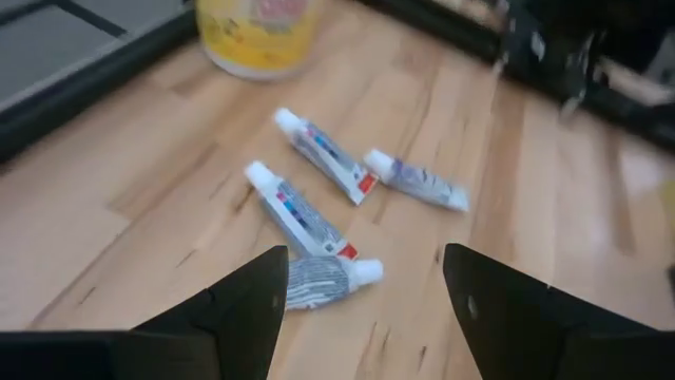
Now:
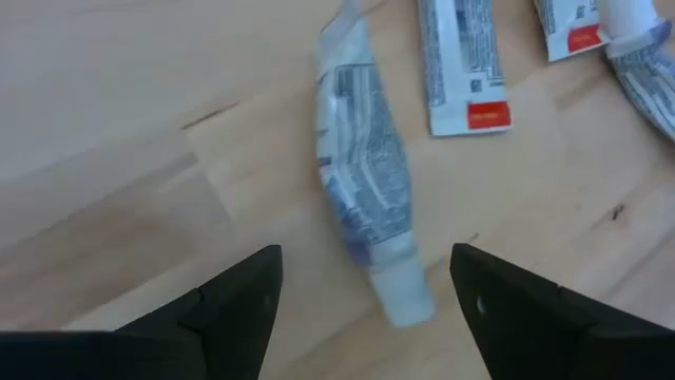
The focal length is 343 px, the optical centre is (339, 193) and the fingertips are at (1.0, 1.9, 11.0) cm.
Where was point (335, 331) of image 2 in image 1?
out of view
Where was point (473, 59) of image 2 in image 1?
[320, 237]
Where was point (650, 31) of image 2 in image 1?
[391, 167]
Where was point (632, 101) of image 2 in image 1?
[409, 194]
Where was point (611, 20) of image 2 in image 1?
[373, 169]
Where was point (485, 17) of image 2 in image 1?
[312, 213]
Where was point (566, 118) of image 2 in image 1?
[384, 226]
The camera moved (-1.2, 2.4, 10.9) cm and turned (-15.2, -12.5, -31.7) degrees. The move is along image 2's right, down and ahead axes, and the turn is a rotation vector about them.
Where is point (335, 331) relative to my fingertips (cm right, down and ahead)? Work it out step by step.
In image 1: out of view, so can't triangulate
Depth ≈ 11.2 cm
Right of the camera = (x - centre x) · depth / focal length = (335 - 339) · 11.2 / 343 = -0.1 cm
Down from the camera = (y - centre y) · depth / focal length = (331 - 193) · 11.2 / 343 = 4.5 cm
From the fingertips = (right, down, depth) - fingertips = (-0.1, 4.5, 11.2) - (1.0, 1.9, 11.0) = (-1.1, 2.6, 0.2) cm
Is that point where the fingertips would close? no
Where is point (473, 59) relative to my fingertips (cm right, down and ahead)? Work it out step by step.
In image 1: (320, 237)
Lens distortion: small
With the camera's turn undone = (320, 237) rotated by (15.2, 12.5, 31.7) degrees = (396, 154)
Disparity in y = 154 - 59 = 95 px
Pixels from centre = 154 - 193 = -39 px
Depth = (focal length · move down - pixels from centre · move ahead) / disparity = (343 · 2.4 - (-39) · 10.9) / 95 = (823.2 - (-425.1)) / 95 = 1248.3 / 95 = 13.1 cm
Right of the camera = (x - centre x) · depth / focal length = (473 - 339) · 13.1 / 343 = 5.1 cm
Down from the camera = (y - centre y) · depth / focal length = (59 - 193) · 13.1 / 343 = -5.1 cm
From the fingertips = (right, down, depth) - fingertips = (5.1, -5.1, 13.1) - (1.0, 1.9, 11.0) = (4.1, -7.0, 2.1) cm
Is that point where the fingertips would close? no
